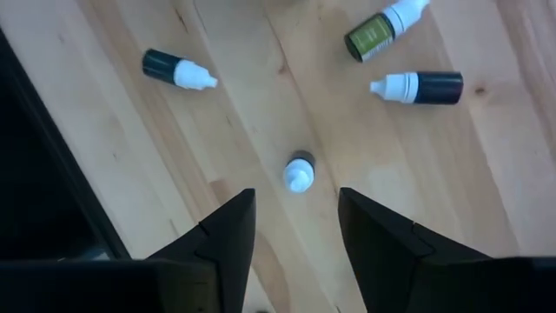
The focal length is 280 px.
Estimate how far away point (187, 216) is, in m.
0.220
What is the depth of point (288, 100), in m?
0.188
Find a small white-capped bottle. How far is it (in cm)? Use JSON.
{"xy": [298, 172], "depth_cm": 15.7}
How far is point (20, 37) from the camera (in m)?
0.212
